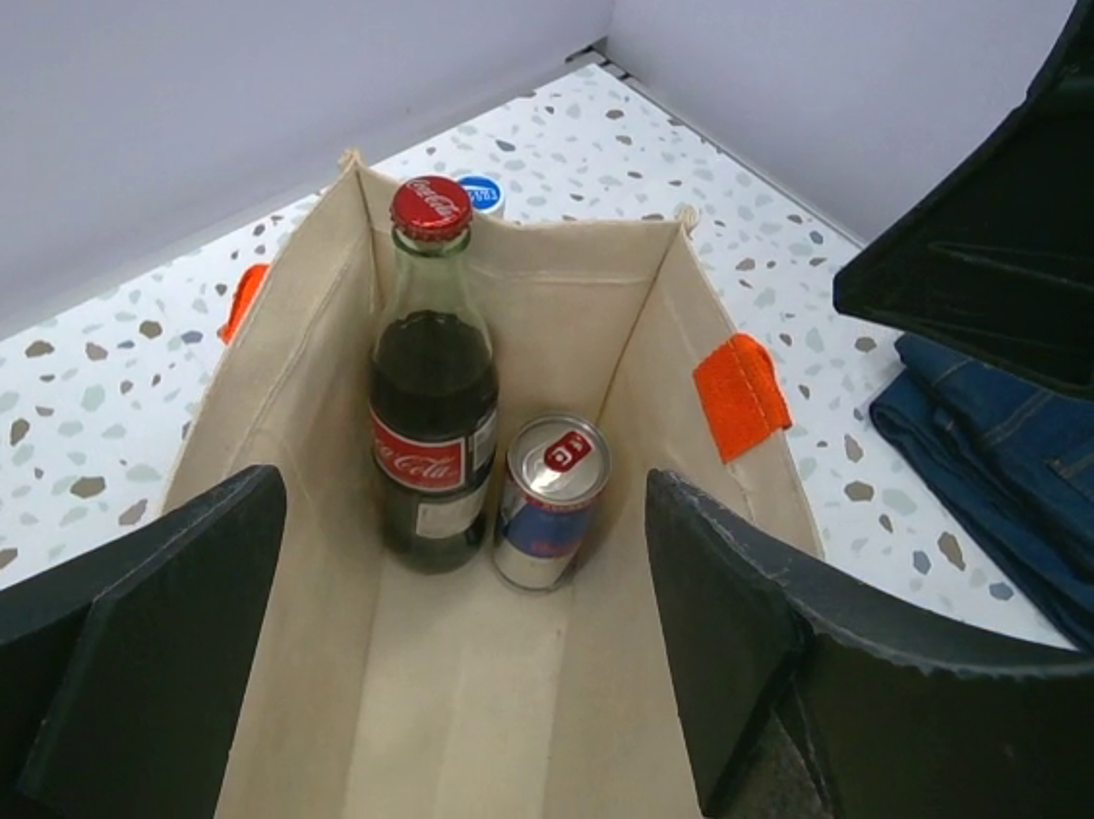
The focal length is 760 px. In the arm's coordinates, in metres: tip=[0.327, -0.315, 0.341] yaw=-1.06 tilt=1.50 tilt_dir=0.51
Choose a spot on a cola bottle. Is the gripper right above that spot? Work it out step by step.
Cola bottle: at (434, 372)
Spot straight below the gripper: (458, 773)
Gap right in the picture ≈ -0.014 m
Gap up in the picture ≈ 0.117 m
Picture right, in the arm's axes = (cos(yaw), sin(yaw)) = (cos(-1.06), sin(-1.06)) = (0.489, -0.872)
Picture up, in the arm's axes = (-sin(yaw), cos(yaw)) = (0.872, 0.489)
Move = gap right * picture right + gap up * picture up = -0.014 * (0.489, -0.872) + 0.117 * (0.872, 0.489) = (0.095, 0.069) m
New position = tip + move = (0.327, -0.315) + (0.095, 0.069) = (0.422, -0.246) m
Distance to move = sqrt(0.095^2 + 0.069^2) = 0.117 m
Lined up (within 0.02 m)? 0.117 >= 0.02, so no
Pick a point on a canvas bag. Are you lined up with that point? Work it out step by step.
Canvas bag: at (450, 694)
Spot straight below the gripper: (458, 773)
Gap right in the picture ≈ -0.006 m
Gap up in the picture ≈ 0.041 m
Picture right, in the arm's axes = (cos(yaw), sin(yaw)) = (cos(-1.06), sin(-1.06)) = (0.489, -0.872)
Picture up, in the arm's axes = (-sin(yaw), cos(yaw)) = (0.872, 0.489)
Move = gap right * picture right + gap up * picture up = -0.006 * (0.489, -0.872) + 0.041 * (0.872, 0.489) = (0.033, 0.025) m
New position = tip + move = (0.327, -0.315) + (0.033, 0.025) = (0.360, -0.290) m
Distance to move = sqrt(0.033^2 + 0.025^2) = 0.041 m
Lined up (within 0.02 m)? 0.041 >= 0.02, so no
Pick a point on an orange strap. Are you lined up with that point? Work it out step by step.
Orange strap: at (738, 392)
Spot straight below the gripper: (458, 773)
Gap right in the picture ≈ 0.095 m
Gap up in the picture ≈ 0.081 m
Picture right, in the arm's axes = (cos(yaw), sin(yaw)) = (cos(-1.06), sin(-1.06)) = (0.489, -0.872)
Picture up, in the arm's axes = (-sin(yaw), cos(yaw)) = (0.872, 0.489)
Move = gap right * picture right + gap up * picture up = 0.095 * (0.489, -0.872) + 0.081 * (0.872, 0.489) = (0.117, -0.043) m
New position = tip + move = (0.327, -0.315) + (0.117, -0.043) = (0.444, -0.358) m
Distance to move = sqrt(0.117^2 + (-0.043)^2) = 0.125 m
Lined up (within 0.02 m)? 0.125 >= 0.02, so no
